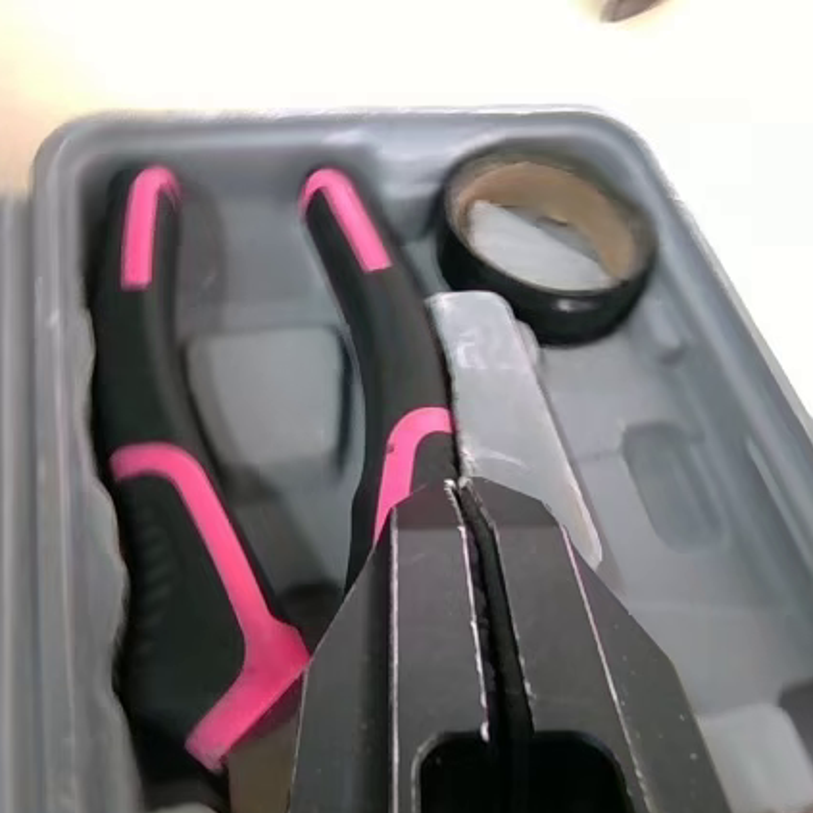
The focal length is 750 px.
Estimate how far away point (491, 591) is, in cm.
6.8
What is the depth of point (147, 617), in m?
0.091
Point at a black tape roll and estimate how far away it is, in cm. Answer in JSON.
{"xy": [560, 191], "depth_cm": 14.7}
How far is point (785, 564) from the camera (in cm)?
11.9
